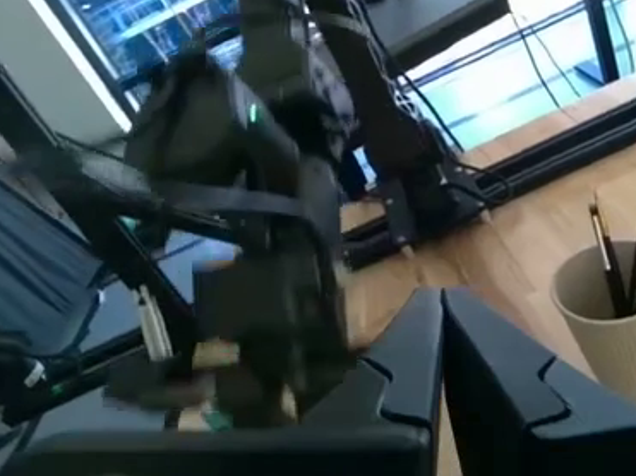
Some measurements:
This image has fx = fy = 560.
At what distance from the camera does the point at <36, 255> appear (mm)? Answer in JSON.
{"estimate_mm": 3062}
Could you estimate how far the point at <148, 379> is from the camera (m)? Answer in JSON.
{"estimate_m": 0.292}
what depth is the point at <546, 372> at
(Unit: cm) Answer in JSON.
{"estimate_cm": 6.6}
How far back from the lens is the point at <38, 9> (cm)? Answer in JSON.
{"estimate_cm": 323.9}
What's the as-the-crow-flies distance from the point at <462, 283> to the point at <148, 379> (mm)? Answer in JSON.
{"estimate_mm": 390}
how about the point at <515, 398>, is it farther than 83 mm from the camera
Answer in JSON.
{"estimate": false}
